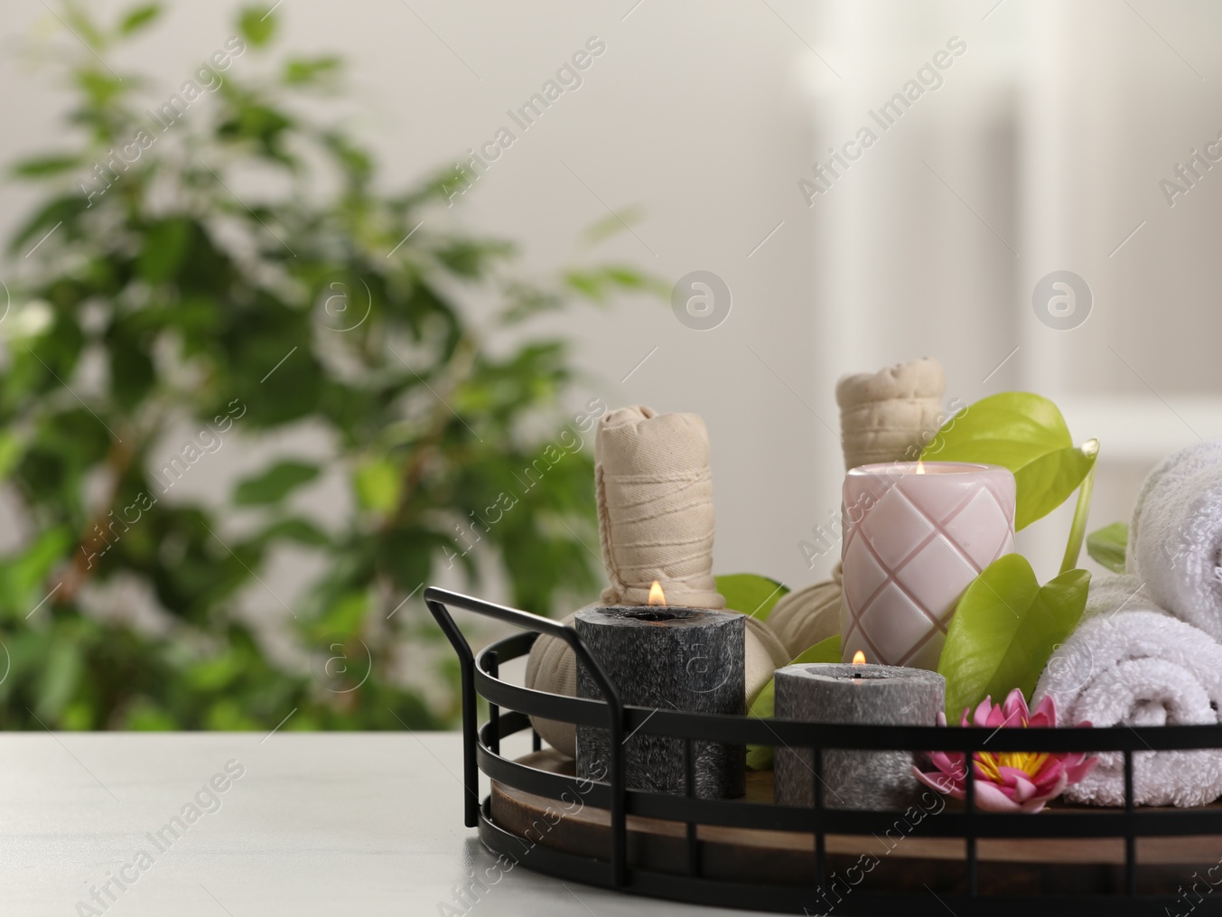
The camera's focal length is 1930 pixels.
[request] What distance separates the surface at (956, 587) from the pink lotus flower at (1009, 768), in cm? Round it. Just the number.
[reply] 9
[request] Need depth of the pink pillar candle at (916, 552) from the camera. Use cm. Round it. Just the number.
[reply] 79
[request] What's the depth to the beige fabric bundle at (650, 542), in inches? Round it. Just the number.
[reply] 32
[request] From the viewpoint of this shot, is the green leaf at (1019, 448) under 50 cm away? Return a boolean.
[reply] False
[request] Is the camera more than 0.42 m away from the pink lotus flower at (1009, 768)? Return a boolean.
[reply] True
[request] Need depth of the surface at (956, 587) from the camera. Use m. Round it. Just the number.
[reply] 0.79
